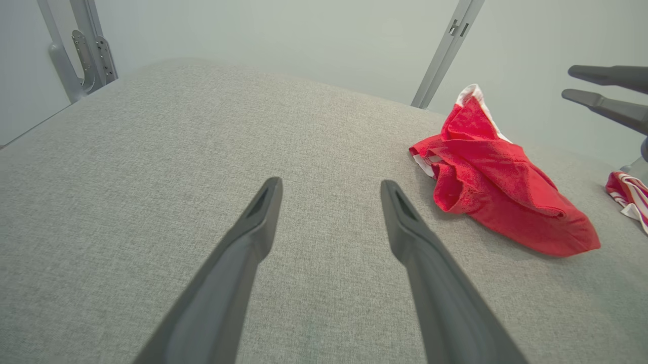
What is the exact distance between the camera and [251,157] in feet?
0.830

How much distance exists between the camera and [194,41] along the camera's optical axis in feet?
2.182

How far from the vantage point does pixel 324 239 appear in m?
0.207

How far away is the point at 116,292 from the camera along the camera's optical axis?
15.2cm

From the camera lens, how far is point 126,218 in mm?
185

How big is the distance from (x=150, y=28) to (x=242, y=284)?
0.848 metres

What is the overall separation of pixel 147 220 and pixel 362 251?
173 mm

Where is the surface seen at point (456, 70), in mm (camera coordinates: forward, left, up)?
(698, -384, 302)

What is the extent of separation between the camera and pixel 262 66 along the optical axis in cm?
70.5

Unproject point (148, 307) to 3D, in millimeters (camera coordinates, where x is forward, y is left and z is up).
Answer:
(151, 111, -84)

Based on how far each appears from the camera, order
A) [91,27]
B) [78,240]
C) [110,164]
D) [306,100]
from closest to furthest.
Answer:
[78,240], [110,164], [306,100], [91,27]

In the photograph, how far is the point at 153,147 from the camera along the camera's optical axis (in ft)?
0.787

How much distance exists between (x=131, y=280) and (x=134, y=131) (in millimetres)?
165

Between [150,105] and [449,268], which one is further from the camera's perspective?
[150,105]

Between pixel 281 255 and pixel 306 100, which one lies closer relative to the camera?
pixel 281 255

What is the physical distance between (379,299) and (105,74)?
986 mm

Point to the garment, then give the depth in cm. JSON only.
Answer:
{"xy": [496, 182], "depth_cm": 23.3}

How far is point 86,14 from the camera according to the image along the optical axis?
1.987 feet
